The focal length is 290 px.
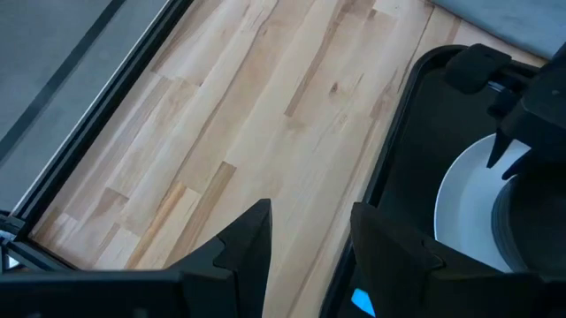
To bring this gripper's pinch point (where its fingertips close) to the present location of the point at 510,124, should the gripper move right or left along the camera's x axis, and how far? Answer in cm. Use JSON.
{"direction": "right", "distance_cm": 16.3}

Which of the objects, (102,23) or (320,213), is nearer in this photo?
(320,213)

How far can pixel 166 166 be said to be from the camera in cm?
39.2

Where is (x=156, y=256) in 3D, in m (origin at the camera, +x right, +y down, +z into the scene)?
(-0.161, 0.118, 0.358)

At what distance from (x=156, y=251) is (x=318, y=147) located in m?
0.25

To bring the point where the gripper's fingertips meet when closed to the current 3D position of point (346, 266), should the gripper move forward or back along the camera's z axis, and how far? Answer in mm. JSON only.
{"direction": "forward", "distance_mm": 228}

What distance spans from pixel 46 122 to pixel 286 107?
59.88 inches

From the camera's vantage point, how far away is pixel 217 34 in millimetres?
454

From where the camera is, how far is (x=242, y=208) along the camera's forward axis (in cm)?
37.0

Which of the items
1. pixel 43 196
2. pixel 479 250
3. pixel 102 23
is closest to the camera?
pixel 479 250

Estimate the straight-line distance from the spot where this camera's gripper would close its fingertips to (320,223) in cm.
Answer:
25.9

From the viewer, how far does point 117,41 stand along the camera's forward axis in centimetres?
148.2

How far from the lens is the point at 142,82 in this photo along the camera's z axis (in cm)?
43.4

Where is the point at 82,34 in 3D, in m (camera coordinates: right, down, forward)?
(-1.124, -0.718, 1.573)

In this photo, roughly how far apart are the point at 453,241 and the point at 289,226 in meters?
0.20

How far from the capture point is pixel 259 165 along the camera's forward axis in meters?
0.39

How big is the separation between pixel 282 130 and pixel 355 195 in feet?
0.43

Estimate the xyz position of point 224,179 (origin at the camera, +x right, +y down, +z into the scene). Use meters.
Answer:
(-0.081, 0.022, 0.383)

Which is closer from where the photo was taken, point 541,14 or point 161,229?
point 161,229

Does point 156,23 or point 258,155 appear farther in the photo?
point 156,23

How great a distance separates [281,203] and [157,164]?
180 millimetres

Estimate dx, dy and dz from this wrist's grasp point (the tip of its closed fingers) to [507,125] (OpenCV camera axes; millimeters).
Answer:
(164, -48, 113)

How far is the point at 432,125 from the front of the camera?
39.0cm

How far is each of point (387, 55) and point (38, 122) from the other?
1669mm

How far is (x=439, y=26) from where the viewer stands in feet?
1.44

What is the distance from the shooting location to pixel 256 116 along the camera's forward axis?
408 millimetres

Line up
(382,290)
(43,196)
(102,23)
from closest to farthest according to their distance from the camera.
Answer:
(382,290), (43,196), (102,23)
